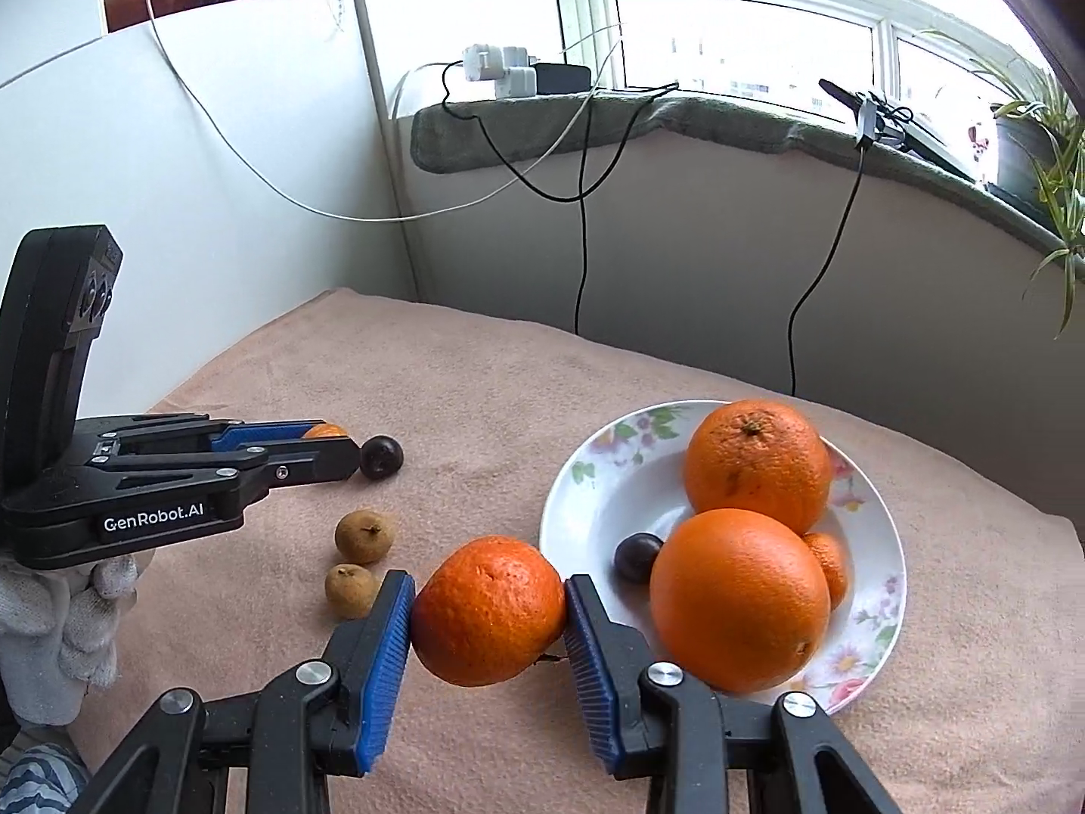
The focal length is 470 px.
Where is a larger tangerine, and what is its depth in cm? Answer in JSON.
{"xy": [490, 610], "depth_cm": 9.9}
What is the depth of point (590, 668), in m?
0.085
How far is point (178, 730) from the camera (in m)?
0.055
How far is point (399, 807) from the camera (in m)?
0.144
